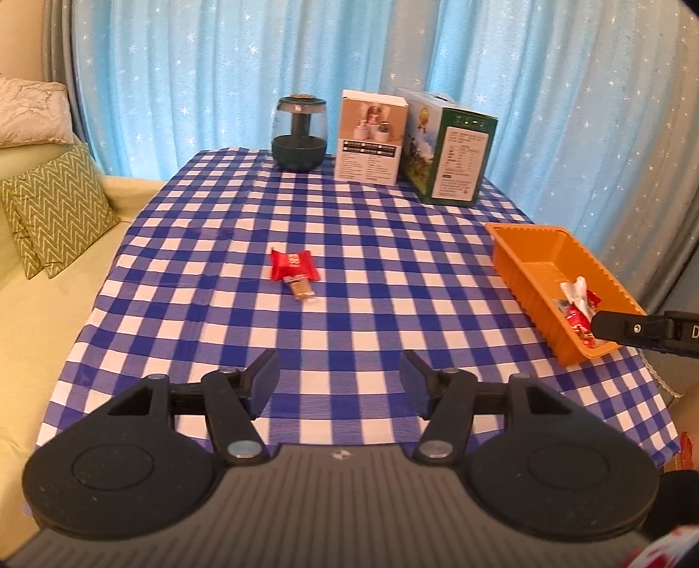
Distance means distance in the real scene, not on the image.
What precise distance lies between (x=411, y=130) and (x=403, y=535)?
2.349 ft

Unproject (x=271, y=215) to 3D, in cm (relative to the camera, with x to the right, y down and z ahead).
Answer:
(-11.4, -10.1, 52.3)

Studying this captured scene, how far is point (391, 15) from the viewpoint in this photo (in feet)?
2.004

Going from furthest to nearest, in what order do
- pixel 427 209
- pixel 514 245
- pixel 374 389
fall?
1. pixel 427 209
2. pixel 514 245
3. pixel 374 389

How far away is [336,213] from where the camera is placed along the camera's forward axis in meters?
0.548

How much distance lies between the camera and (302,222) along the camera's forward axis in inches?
20.29

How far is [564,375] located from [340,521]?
40.8cm

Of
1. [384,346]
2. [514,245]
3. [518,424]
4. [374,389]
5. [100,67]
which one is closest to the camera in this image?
[518,424]

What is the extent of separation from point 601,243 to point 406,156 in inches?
35.48

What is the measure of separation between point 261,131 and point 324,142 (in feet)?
1.220

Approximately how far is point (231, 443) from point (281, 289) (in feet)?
1.126

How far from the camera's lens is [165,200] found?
1.752 ft

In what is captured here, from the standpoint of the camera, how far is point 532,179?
0.857 meters

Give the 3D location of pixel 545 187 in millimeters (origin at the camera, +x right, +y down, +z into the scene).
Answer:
(644, -281, 858)

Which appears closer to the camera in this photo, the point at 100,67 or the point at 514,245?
the point at 514,245

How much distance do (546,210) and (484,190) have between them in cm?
35.2

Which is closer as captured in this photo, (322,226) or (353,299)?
(353,299)

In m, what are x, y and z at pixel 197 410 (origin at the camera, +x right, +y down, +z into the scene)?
(-0.043, 0.040, 0.085)

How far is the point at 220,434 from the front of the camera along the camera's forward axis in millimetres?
64

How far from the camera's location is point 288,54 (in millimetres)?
755

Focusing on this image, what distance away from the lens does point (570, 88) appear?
63.8 cm

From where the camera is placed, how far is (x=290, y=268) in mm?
399

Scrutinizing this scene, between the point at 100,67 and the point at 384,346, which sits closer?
the point at 384,346
